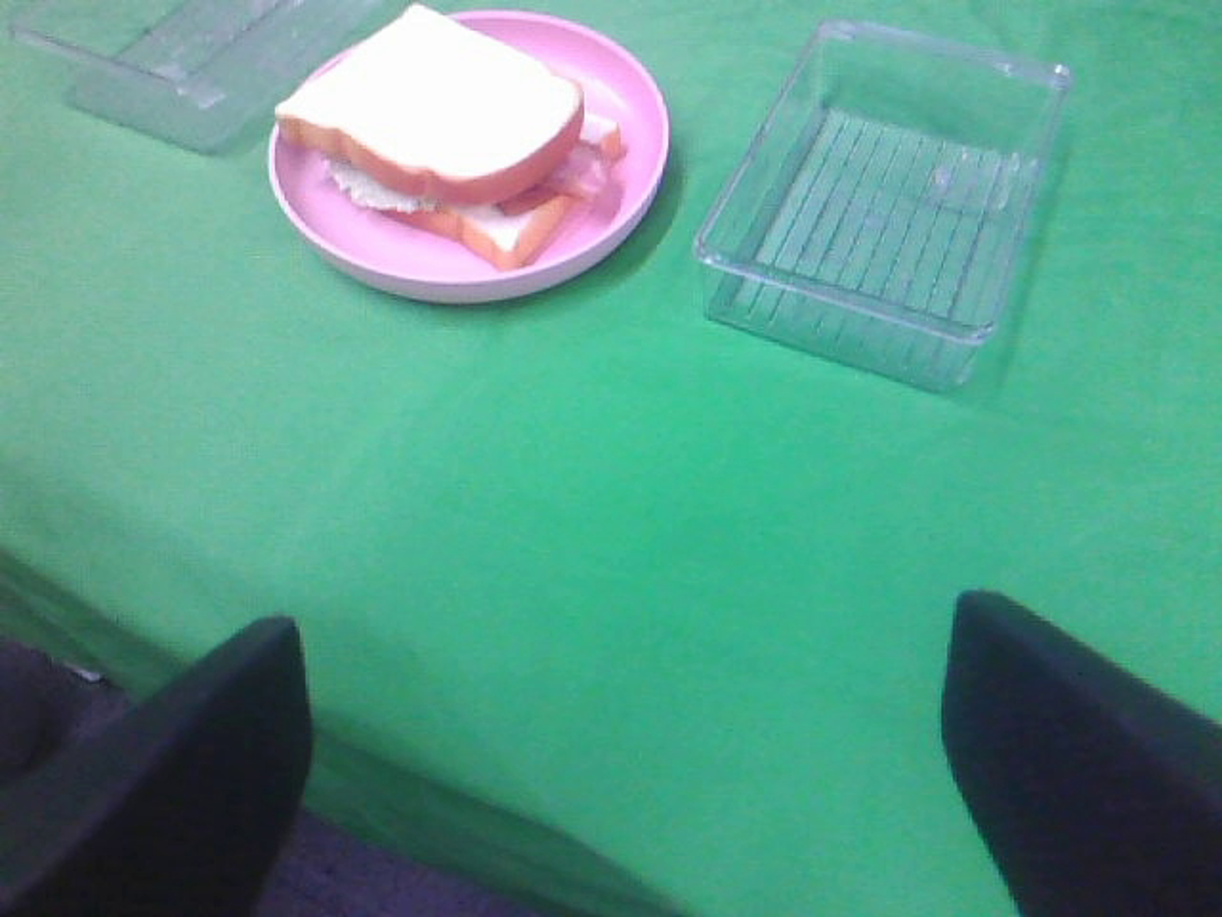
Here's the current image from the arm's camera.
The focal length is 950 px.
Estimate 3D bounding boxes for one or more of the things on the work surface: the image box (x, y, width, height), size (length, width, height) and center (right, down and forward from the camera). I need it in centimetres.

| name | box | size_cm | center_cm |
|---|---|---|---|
| clear plastic basket | [695, 21, 376, 369] | [20.0, 13.9, 4.3] | [13.5, -13.4, 47.0] |

